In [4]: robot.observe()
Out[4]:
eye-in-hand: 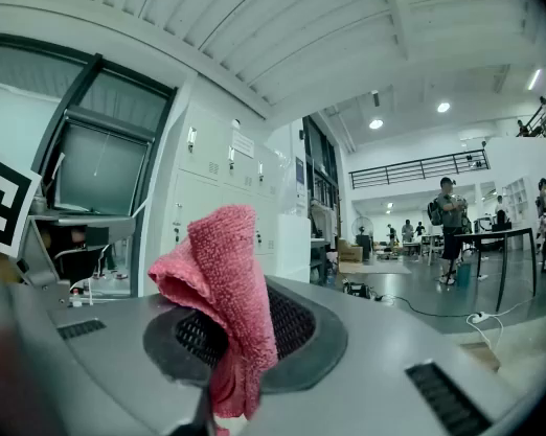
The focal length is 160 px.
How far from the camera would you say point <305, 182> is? It's roughly 110.6 in from the lens.
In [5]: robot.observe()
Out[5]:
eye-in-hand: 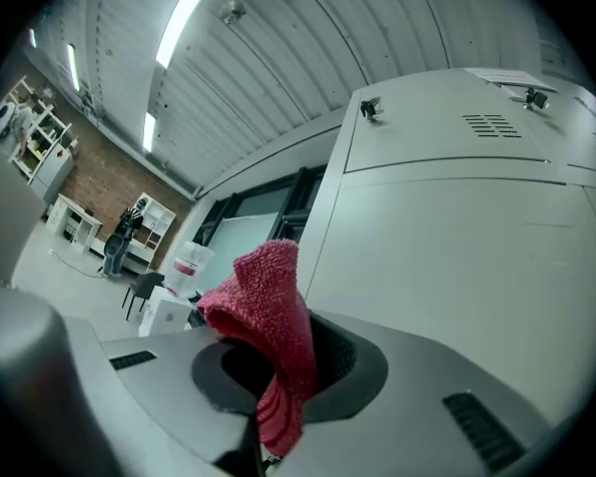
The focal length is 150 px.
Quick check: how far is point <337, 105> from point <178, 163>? Straight line: 144.3 in.
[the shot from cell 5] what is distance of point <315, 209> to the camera Depth: 7.2 in.
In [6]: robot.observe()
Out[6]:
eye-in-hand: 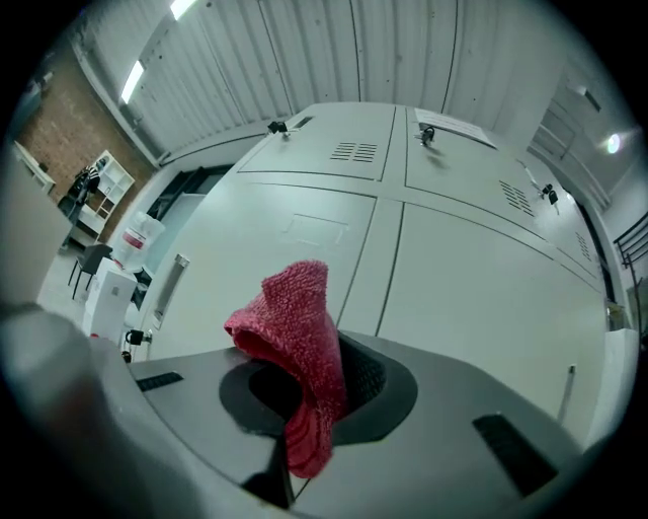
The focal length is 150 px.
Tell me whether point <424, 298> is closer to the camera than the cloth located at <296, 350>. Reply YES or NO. NO
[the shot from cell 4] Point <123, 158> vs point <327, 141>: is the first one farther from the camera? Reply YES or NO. NO
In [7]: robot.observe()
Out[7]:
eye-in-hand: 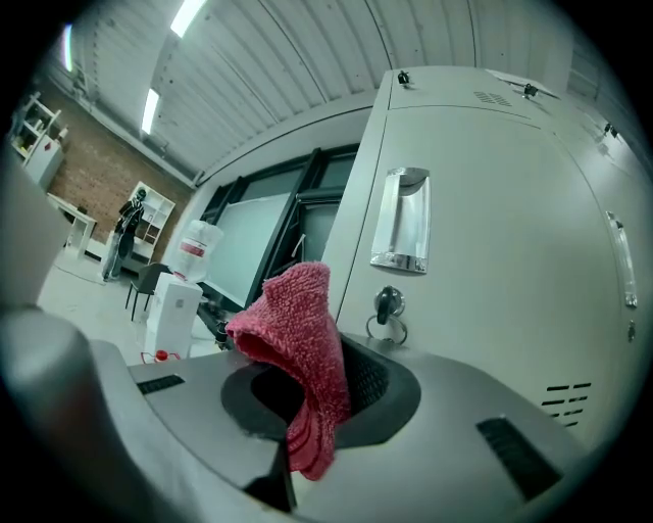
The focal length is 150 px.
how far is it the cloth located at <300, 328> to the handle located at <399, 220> The distance is about 4.7 in.
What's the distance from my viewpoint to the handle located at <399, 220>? The handle located at <399, 220> sits about 4.9 in away.
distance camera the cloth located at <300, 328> Its depth is about 2.1 in.
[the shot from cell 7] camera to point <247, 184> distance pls Depth: 93.2 in.
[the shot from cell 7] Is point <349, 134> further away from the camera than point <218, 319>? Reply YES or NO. NO
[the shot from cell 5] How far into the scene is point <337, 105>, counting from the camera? About 44.6 in.
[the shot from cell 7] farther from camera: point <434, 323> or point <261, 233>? The farther one is point <261, 233>.
